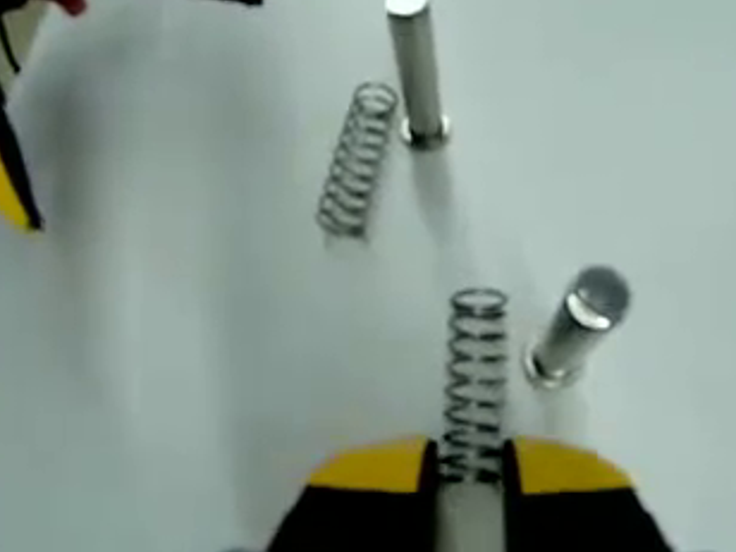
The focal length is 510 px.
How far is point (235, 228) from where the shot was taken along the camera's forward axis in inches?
6.58

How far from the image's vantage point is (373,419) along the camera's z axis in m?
0.135

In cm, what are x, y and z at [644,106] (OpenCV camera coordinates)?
(9.9, -6.0, 15.4)

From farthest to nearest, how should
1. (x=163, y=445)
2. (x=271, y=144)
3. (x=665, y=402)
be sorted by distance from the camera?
(x=271, y=144), (x=163, y=445), (x=665, y=402)

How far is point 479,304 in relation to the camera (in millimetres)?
141

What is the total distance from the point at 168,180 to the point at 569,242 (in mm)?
146

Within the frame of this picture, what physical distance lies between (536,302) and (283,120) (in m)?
0.112

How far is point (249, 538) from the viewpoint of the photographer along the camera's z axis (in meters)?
0.129

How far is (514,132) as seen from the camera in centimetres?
16.0

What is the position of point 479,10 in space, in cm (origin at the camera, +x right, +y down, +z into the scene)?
(4.4, -11.1, 18.6)

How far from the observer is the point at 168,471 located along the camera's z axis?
14.1cm

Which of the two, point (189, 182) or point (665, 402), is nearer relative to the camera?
point (665, 402)

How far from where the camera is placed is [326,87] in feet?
0.603

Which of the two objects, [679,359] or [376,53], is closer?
[679,359]

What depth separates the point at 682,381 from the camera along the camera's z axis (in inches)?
4.72

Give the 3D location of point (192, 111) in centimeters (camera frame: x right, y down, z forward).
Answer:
(-7.6, -6.5, 19.4)

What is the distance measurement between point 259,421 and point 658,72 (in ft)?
0.615

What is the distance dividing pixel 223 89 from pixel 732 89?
20.9cm

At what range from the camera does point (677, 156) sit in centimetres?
14.4

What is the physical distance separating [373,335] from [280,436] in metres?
0.040

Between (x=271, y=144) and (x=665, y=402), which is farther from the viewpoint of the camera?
(x=271, y=144)

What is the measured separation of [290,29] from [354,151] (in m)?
0.083

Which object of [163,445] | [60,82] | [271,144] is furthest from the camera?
[60,82]
